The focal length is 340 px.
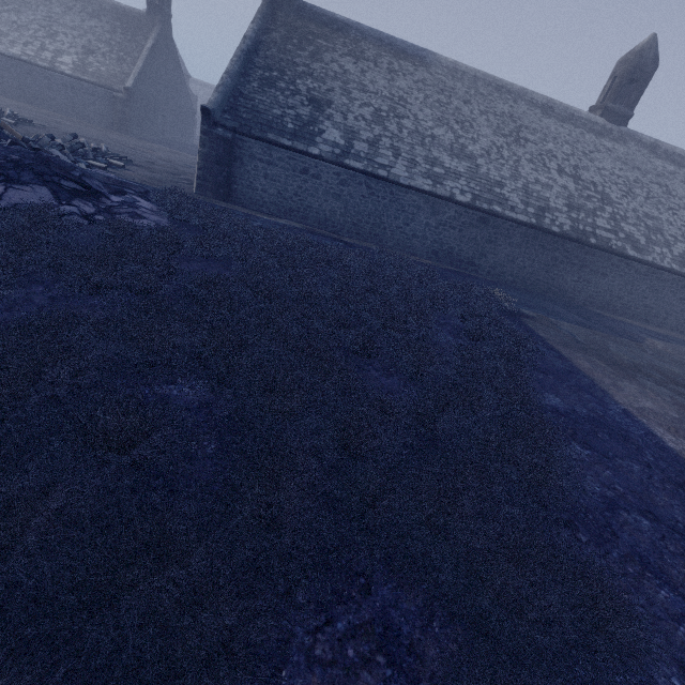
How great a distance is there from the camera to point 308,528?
308 centimetres

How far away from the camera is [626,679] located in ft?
8.62

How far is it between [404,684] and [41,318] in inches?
203

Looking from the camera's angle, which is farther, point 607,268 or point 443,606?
point 607,268

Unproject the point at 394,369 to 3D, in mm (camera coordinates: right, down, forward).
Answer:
(876, 461, 5781)

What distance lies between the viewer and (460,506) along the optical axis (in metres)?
3.27

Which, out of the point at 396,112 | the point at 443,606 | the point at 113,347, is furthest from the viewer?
the point at 396,112

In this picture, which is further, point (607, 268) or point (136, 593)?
point (607, 268)

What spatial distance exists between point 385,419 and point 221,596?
8.38ft

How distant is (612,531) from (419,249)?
1395cm

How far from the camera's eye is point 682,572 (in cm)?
388

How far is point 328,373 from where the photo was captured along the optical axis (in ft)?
14.6

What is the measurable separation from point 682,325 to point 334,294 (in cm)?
2151

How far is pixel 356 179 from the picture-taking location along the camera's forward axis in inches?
587

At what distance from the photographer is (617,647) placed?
279 cm

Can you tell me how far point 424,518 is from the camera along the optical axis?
3131 mm

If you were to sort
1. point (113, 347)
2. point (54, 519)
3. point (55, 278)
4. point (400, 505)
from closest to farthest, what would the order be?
1. point (54, 519)
2. point (400, 505)
3. point (113, 347)
4. point (55, 278)

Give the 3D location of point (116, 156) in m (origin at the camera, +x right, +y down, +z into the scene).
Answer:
(-10.67, -8.75, 16.14)

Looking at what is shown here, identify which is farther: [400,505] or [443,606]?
[400,505]

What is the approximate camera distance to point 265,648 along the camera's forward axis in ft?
6.75

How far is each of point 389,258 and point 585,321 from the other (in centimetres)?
901

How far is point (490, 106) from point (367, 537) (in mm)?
21660

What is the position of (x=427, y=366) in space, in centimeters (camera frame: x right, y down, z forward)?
(145, 41, 582)
